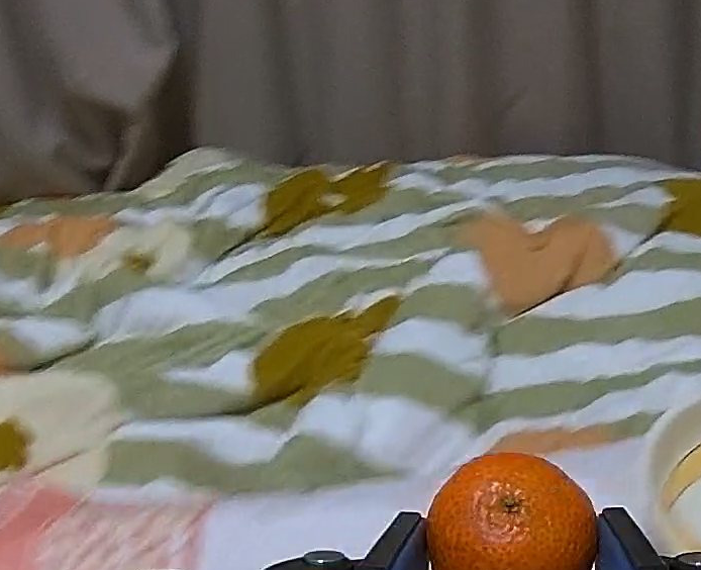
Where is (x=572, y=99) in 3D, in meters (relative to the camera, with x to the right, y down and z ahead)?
(0.439, -0.386, 1.472)

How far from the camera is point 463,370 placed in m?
0.800

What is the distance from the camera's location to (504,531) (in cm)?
13.1

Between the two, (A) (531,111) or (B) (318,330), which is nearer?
(B) (318,330)

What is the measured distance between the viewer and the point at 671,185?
119.0cm

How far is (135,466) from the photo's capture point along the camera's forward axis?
2.462ft

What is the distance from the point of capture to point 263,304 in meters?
0.995

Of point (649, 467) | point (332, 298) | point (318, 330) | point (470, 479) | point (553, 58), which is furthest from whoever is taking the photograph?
point (553, 58)

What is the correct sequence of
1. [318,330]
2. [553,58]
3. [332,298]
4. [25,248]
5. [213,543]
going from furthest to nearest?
[553,58] → [25,248] → [332,298] → [318,330] → [213,543]

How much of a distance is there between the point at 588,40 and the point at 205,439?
1.111 meters

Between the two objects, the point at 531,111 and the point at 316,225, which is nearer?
the point at 316,225

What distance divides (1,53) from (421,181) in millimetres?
823

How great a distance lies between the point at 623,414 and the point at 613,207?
0.515m

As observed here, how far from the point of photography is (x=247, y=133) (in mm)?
1488

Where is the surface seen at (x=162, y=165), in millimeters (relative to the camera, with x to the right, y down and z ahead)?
(-380, -239, 1468)

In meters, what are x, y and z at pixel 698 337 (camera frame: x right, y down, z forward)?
(0.414, 0.059, 0.836)

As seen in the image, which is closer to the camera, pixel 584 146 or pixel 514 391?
pixel 514 391

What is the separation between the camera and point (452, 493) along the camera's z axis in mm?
142

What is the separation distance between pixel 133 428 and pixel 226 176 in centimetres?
63.1

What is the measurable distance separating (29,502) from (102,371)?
0.376 meters

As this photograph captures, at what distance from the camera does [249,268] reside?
1.090 m

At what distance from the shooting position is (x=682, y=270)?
960 mm

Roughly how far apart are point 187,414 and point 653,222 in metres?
0.725
